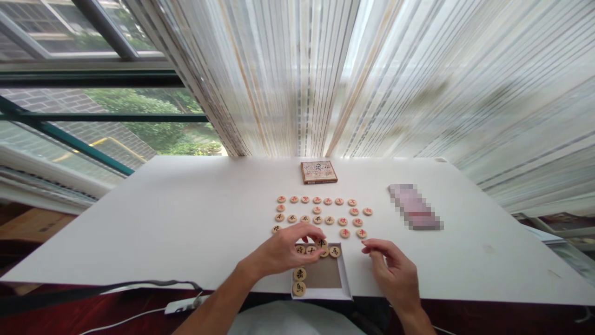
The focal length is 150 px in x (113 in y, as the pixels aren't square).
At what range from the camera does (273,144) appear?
21.80 inches

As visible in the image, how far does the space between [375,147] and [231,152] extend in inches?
22.67

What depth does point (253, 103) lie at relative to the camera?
0.387 meters

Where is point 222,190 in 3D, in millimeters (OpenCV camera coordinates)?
(-257, 107, 492)

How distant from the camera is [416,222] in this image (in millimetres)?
390

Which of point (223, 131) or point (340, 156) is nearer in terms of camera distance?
point (223, 131)

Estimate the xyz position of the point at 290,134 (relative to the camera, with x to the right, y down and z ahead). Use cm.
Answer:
(-2.7, -15.0, 51.4)

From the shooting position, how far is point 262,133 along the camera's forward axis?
0.497 m

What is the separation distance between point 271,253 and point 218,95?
0.477 m

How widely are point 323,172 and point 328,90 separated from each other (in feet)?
1.039

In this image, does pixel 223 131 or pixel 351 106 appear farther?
pixel 223 131

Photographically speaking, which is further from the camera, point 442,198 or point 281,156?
point 281,156

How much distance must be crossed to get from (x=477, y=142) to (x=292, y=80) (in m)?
0.665

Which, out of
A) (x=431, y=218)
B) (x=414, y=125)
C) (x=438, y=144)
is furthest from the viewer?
(x=438, y=144)

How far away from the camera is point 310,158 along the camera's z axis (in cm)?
62.3

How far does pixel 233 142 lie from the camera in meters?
0.538

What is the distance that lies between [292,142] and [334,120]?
17.8cm

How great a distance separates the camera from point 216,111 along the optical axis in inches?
16.33

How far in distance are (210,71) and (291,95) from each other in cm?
19.0

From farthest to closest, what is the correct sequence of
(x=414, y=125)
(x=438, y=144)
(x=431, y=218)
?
(x=438, y=144)
(x=414, y=125)
(x=431, y=218)

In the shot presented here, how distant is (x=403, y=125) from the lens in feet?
1.590

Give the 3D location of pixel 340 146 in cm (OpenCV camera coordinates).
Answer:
(16.4, -10.3, 56.4)

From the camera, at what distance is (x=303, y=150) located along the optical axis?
60.2cm
